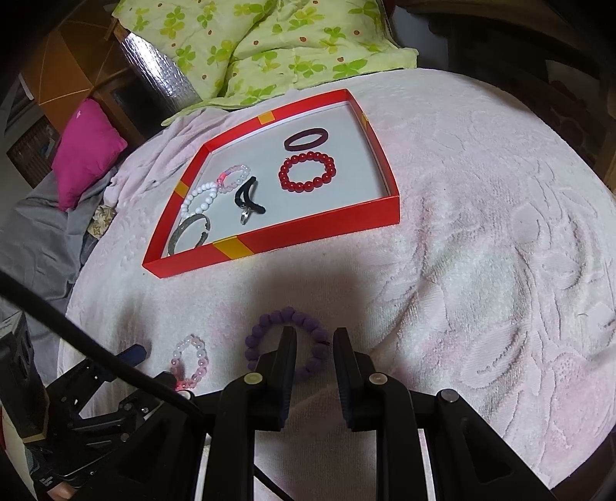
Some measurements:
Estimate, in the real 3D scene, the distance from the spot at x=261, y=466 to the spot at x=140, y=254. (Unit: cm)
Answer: Roughly 34.1 cm.
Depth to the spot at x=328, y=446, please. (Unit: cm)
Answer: Roughly 11.4 cm.
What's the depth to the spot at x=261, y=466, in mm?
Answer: Roughly 117 mm.
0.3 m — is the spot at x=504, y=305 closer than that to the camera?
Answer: Yes.
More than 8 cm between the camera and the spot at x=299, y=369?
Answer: Yes.
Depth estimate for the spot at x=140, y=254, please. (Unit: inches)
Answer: Roughly 11.9 in.
